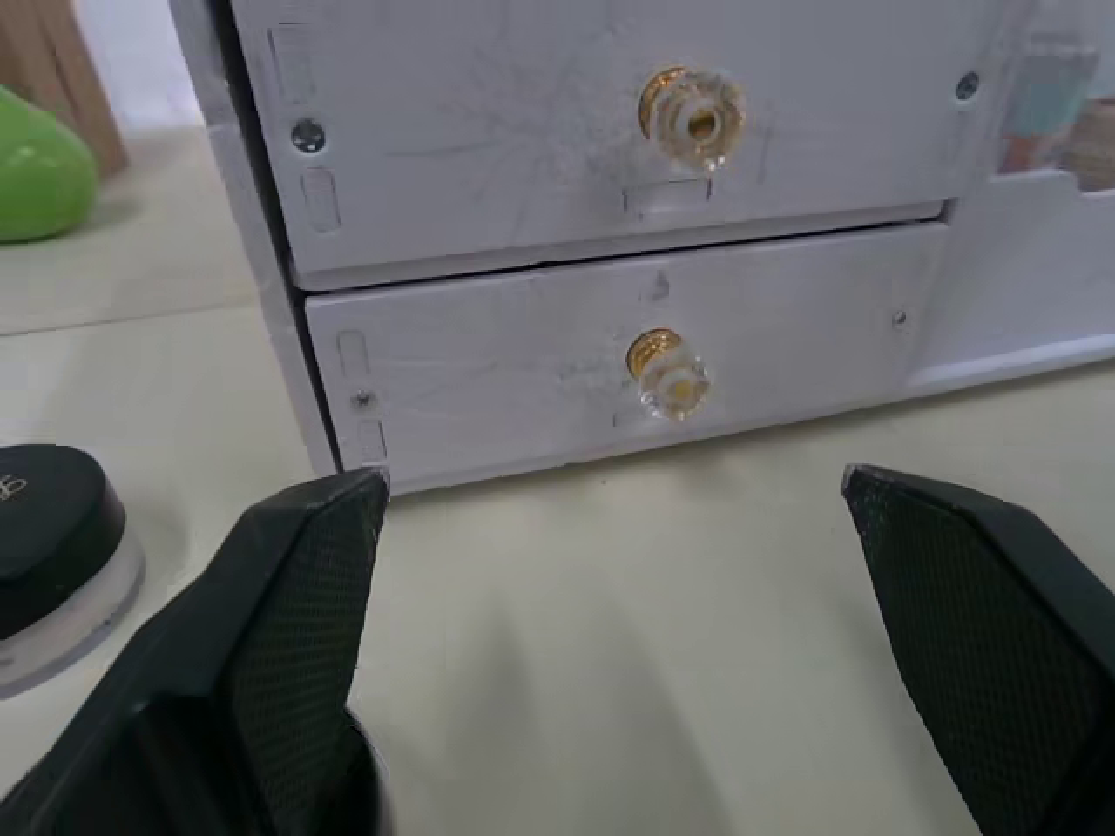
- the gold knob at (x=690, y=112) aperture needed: 2.1 cm
